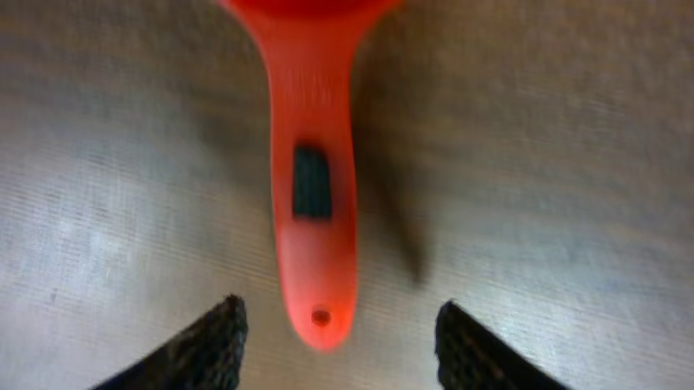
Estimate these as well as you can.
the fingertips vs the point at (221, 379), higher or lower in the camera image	higher
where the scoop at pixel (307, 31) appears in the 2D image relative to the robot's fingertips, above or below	above
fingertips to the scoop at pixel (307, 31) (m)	0.071
